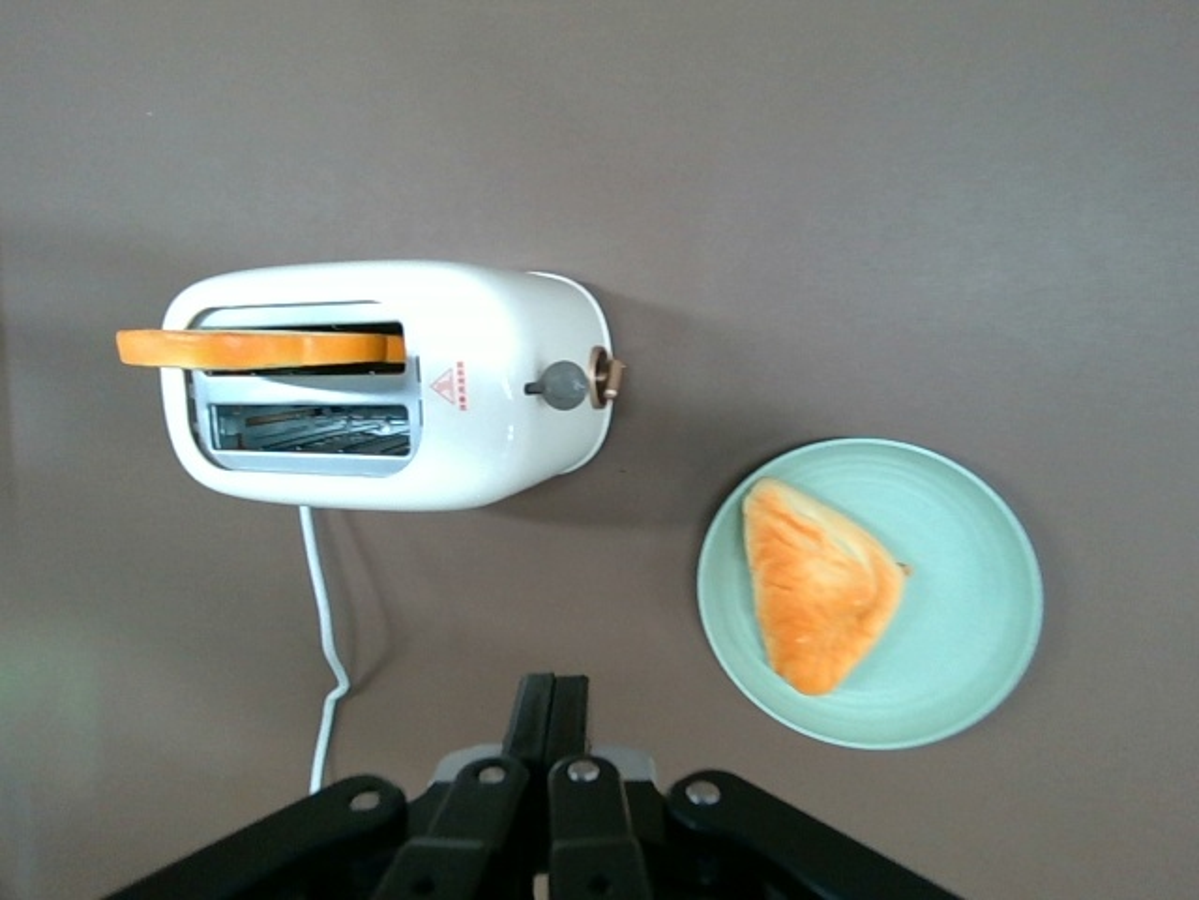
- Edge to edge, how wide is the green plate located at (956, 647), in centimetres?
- Best guess: 20.3 centimetres.
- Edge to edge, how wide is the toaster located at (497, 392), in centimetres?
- Best guess: 12.5 centimetres.
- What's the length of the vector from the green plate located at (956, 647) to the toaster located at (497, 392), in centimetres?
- Straight line: 32.3 centimetres.
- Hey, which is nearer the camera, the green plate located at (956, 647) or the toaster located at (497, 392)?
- That's the toaster.
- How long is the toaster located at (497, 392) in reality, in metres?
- Around 0.263 metres long.
